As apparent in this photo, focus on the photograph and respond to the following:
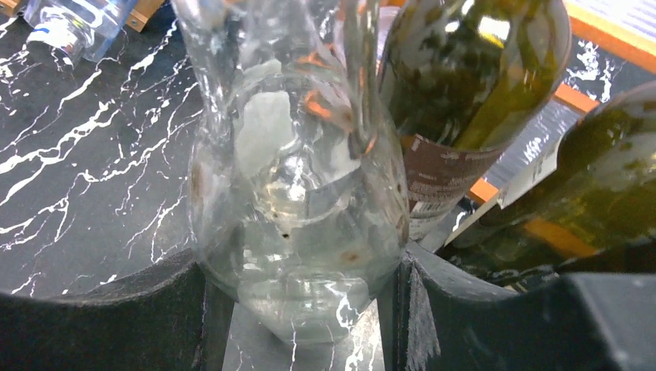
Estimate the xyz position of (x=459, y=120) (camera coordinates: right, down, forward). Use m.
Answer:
(0.053, -0.028, 0.135)

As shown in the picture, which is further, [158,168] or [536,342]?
[158,168]

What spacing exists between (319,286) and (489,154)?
0.10 m

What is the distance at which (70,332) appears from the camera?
4.4cm

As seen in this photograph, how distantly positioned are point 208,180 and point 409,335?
66 mm

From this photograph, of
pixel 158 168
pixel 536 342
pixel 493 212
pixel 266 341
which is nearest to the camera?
pixel 536 342

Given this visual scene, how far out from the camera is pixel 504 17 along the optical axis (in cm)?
11.3

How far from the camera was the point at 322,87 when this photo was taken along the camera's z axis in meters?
0.08

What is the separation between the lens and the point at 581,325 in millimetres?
34

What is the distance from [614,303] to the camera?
0.109ft

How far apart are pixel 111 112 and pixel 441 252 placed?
34.3 cm

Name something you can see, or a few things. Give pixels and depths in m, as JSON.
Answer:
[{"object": "darker bottle", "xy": [595, 178], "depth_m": 0.119}, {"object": "wine bottle", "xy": [297, 232], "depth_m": 0.088}, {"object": "green bottle", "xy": [465, 84], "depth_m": 0.126}]

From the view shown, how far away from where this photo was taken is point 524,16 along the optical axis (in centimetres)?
11.3

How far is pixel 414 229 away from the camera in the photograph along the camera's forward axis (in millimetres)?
231

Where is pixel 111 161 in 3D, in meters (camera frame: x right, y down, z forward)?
(-0.206, -0.026, 0.314)

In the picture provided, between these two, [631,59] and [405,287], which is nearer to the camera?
[405,287]

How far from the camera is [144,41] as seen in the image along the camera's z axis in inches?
15.29
